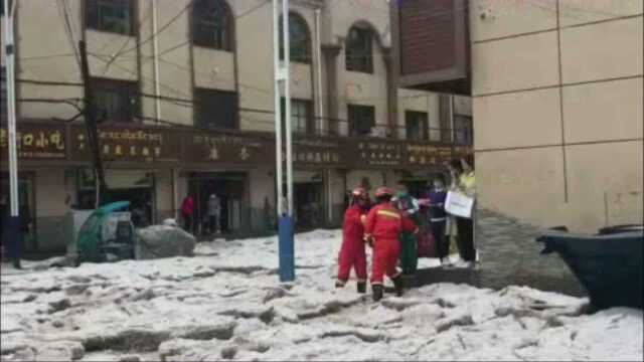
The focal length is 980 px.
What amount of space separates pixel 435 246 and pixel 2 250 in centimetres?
1104

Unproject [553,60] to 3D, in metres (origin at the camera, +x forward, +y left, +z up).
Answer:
(11.59, -2.73, 1.42)

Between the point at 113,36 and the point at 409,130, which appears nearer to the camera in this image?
the point at 113,36

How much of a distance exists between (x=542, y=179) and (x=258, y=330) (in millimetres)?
3963

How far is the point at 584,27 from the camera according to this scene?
11297 mm

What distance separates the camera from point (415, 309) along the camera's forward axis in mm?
10906

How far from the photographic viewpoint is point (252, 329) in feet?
33.6

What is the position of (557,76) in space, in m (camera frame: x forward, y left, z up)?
(11.55, -2.77, 1.22)

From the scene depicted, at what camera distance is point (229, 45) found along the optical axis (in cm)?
3419

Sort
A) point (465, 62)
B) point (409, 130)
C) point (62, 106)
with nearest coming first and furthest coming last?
1. point (465, 62)
2. point (62, 106)
3. point (409, 130)

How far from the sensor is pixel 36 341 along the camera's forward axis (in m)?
9.52

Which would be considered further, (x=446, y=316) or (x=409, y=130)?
(x=409, y=130)

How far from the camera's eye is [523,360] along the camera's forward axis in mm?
8422

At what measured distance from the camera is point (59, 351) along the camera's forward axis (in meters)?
9.04

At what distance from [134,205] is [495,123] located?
19.8m

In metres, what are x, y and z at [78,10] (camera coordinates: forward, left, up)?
(28.39, 7.01, 4.92)

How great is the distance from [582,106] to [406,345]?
3859mm

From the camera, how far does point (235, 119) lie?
1347 inches

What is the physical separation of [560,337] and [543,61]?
149 inches

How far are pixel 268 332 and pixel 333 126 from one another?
2882cm

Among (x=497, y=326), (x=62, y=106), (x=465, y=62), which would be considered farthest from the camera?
(x=62, y=106)

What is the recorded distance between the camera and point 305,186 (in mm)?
37594

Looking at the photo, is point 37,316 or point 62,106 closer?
point 37,316
